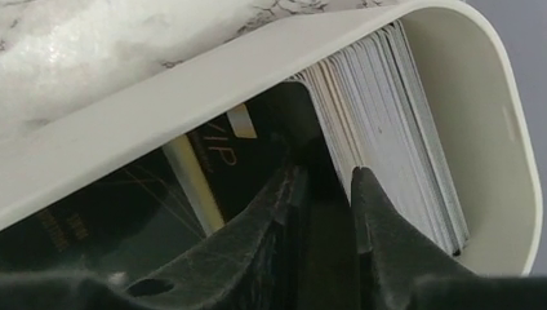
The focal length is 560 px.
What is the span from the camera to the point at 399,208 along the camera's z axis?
6.96 inches

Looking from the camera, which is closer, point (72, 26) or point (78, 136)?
point (78, 136)

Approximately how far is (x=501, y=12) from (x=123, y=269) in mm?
213

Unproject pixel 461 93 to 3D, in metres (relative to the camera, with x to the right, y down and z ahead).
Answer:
(0.062, -0.020, 0.179)

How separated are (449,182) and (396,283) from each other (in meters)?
0.124

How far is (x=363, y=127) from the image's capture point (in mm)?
167

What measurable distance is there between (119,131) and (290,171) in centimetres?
4.2

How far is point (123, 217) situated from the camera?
0.189 m

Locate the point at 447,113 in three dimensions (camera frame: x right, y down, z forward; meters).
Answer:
(0.060, -0.014, 0.187)

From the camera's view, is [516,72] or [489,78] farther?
[516,72]

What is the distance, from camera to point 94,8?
180 mm

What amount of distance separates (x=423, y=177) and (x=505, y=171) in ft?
0.089

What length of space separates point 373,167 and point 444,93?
4.0 centimetres

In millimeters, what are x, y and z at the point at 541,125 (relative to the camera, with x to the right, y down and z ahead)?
(131, -14, 259)

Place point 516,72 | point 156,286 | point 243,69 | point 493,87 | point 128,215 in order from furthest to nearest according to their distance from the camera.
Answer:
point 516,72, point 128,215, point 493,87, point 243,69, point 156,286

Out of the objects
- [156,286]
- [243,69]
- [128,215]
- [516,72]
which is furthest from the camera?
[516,72]

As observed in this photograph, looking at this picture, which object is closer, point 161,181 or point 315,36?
point 315,36

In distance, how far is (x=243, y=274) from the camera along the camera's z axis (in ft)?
0.261

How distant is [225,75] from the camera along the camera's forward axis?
0.149 meters

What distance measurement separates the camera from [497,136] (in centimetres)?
17.6

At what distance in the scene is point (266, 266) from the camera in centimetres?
8.5

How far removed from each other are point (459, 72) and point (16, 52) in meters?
0.136

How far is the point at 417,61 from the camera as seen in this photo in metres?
0.184
